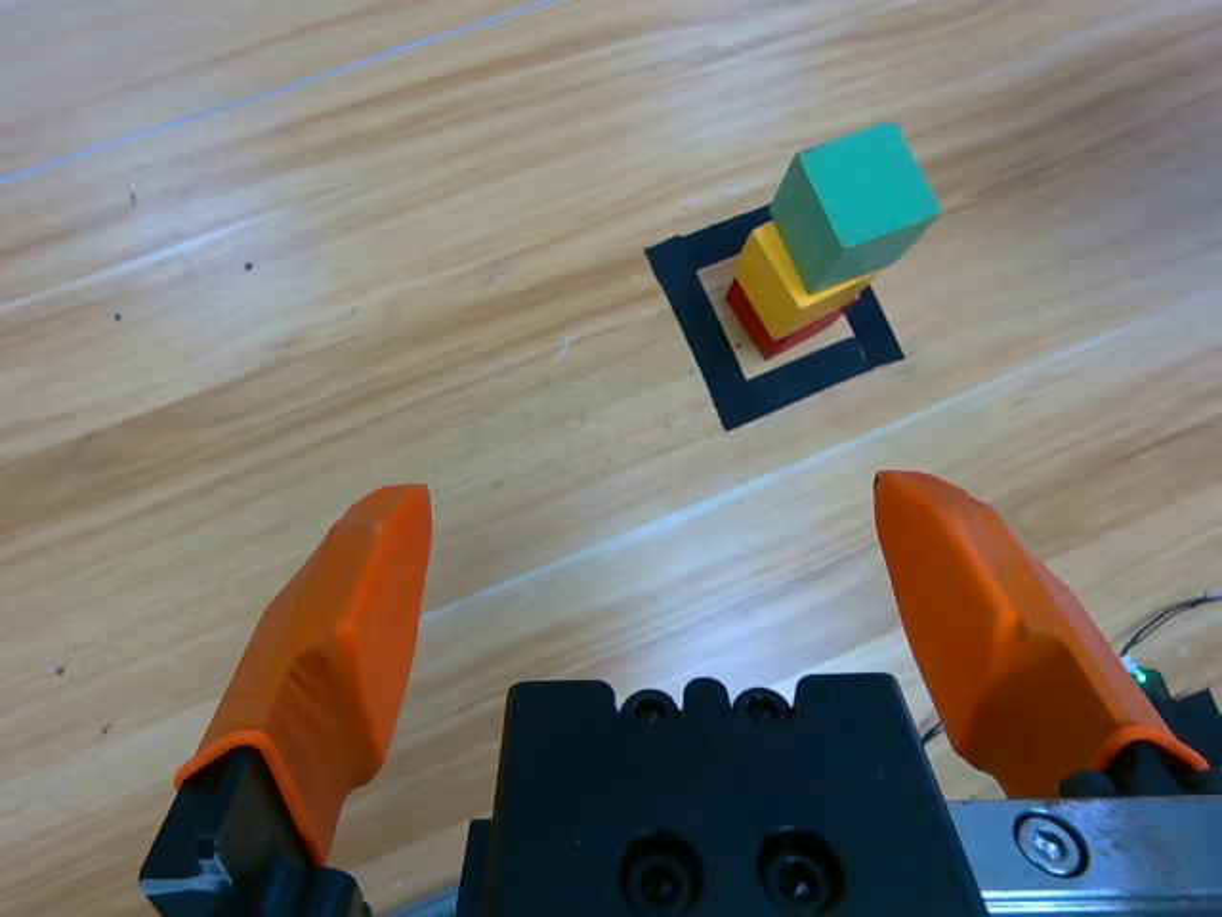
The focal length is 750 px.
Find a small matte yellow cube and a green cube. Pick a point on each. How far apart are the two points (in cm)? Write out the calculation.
Small matte yellow cube: pixel (766, 272), depth ≈ 31.0 cm
Green cube: pixel (854, 201), depth ≈ 26.5 cm
Gap in the image plane ≈ 2.6 cm
Depth gap = 31.0 - 26.5 = 4.5 cm
Total distance = sqrt(gap in the image plane^2 + depth gap^2) = sqrt(2.6^2 + 4.5^2) = 5.2 cm
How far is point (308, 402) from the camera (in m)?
0.36
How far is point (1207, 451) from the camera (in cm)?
38.0
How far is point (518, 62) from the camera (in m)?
0.40
